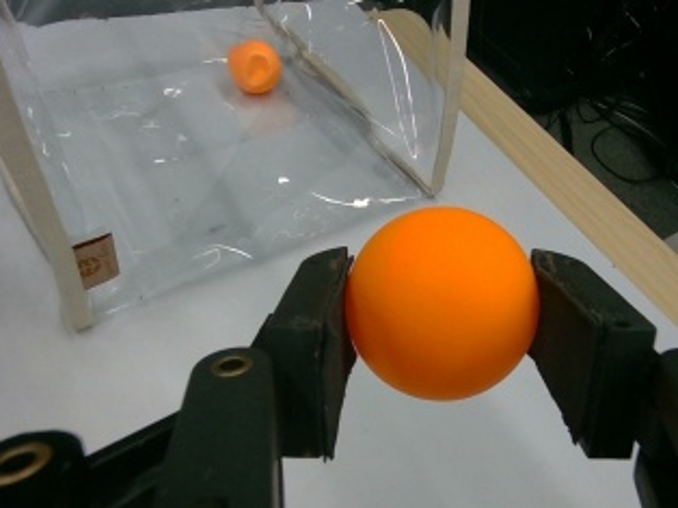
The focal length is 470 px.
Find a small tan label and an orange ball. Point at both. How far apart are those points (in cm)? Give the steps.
Small tan label: pixel (93, 251), depth ≈ 21.5 cm
Orange ball: pixel (253, 59), depth ≈ 36.6 cm
Difference across the image ≈ 15.5 cm
Depth difference = 36.6 - 21.5 = 15.1 cm
Distance = √(difference across the image² + depth difference²) = √(15.5² + 15.1²) = 21.6 cm
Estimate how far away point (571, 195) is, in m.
0.44
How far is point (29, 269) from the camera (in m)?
0.26
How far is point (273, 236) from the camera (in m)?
0.31
